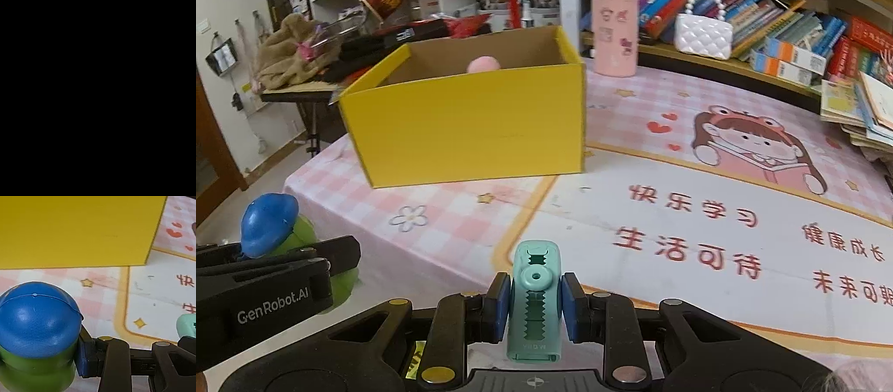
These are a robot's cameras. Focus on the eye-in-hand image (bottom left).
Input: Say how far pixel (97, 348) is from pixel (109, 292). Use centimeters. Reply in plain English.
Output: Straight-line distance, pixel (97, 348) to pixel (109, 292): 21.9 centimeters.
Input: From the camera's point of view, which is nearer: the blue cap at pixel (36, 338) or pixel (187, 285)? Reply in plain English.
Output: Between the blue cap at pixel (36, 338) and pixel (187, 285), the one more in the foreground is the blue cap at pixel (36, 338).
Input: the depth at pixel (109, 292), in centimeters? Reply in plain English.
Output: Pixel (109, 292) lies at roughly 32.7 centimeters from the camera.
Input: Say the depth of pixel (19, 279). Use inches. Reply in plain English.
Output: Pixel (19, 279) has a depth from the camera of 12.1 inches.
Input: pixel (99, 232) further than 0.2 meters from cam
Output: Yes
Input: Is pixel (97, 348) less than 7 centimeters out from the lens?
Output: No
